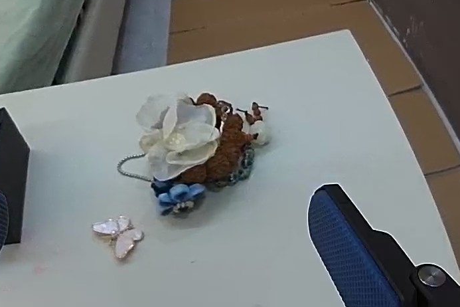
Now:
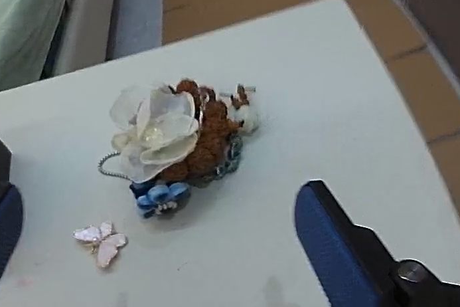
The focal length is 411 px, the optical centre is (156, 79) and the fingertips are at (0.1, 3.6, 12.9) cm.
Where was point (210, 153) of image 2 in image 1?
[227, 160]
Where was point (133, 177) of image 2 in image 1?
[154, 176]
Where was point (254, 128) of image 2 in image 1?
[266, 142]
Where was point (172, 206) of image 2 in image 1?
[189, 205]
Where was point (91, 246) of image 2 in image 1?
[109, 238]
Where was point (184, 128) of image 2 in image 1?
[206, 135]
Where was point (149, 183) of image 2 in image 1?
[170, 181]
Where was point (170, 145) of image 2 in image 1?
[193, 149]
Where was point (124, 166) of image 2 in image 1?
[144, 168]
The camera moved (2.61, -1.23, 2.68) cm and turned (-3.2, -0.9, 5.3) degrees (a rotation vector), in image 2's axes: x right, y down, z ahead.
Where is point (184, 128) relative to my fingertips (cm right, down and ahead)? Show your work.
Match in image 1: (206, 135)
Lens distortion: small
Corrected for the turn = (206, 135) rotated by (3.2, 0.9, -5.3) degrees = (216, 107)
Shift in x = 216 − 184 = 32 px
Pixels from centre = 216 − 156 = 60 px
Depth = (focal length × move right − pixels from centre × move ahead) / shift = (411 × 2.61 − 60 × 2.68) / 32 = (1072.71 − 160.8) / 32 = 911.91 / 32 = 28.5 cm
Right of the camera = (x − centre x) × depth / focal length = (184 − 156) × 28.5 / 411 = 1.9 cm
Down from the camera = (y − centre y) × depth / focal length = (128 − 79) × 28.5 / 411 = 3.4 cm
Offset = (right, down, depth) − fingertips = (1.9, 3.4, 28.5) − (0.1, 3.6, 12.9) = (1.8, -0.2, 15.6) cm
Would closing now pinch that exact spot? no
